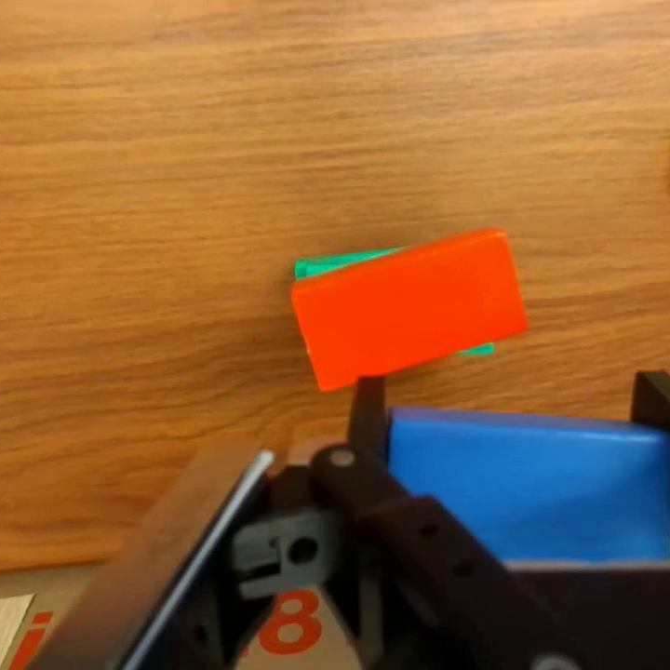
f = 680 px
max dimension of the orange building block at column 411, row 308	6 cm
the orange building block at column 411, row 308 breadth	3 cm
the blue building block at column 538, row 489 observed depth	14 cm
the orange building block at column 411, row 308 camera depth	18 cm
